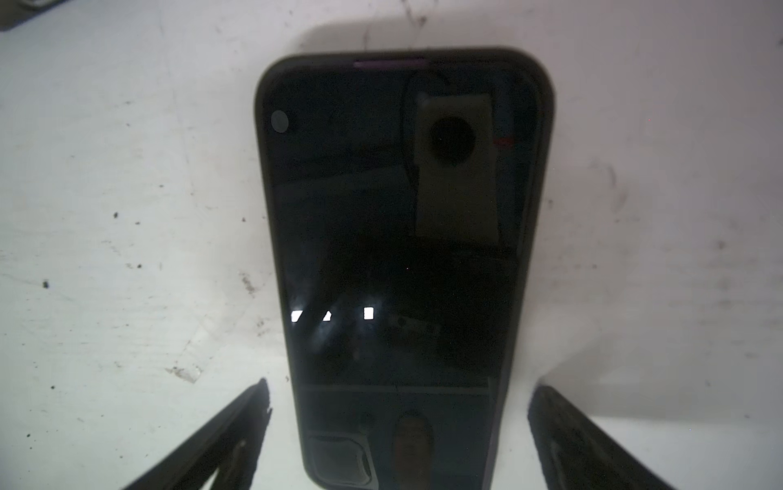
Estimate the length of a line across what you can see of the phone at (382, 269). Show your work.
Actual size ~ 7.7 cm
Edge pixels: (276, 270), (527, 268)
Size in pixels = sqrt((527 - 276)**2 + (270 - 268)**2) = 251 px
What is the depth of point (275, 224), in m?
0.085
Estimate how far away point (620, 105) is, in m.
0.067
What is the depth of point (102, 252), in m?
0.109
